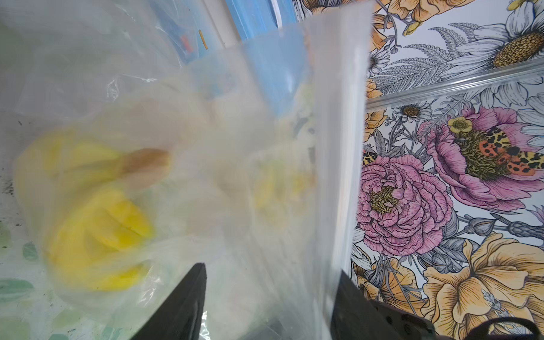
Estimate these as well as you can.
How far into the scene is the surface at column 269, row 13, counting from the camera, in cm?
It's 33.8 cm away.
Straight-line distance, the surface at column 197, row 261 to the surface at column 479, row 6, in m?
~0.829 m
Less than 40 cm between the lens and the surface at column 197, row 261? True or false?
True
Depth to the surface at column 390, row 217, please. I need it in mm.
Its depth is about 750 mm.
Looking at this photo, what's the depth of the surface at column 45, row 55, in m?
0.222 m from the camera.
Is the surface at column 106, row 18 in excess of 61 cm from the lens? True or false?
False
